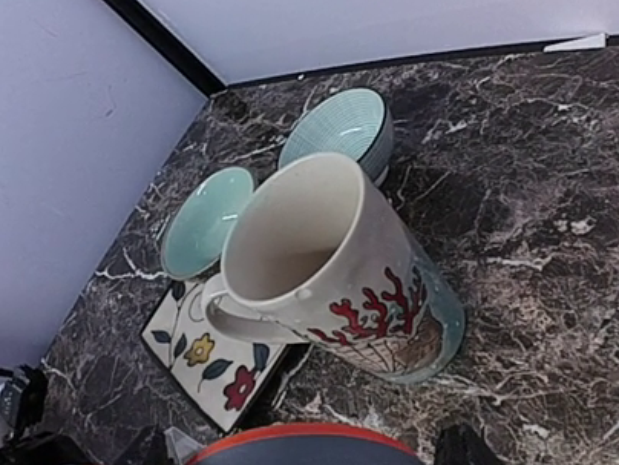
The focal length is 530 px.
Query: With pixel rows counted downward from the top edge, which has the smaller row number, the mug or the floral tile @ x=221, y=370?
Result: The mug
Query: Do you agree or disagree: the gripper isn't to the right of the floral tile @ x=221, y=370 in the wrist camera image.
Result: Disagree
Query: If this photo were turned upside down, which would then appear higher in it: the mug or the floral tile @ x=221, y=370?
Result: The floral tile
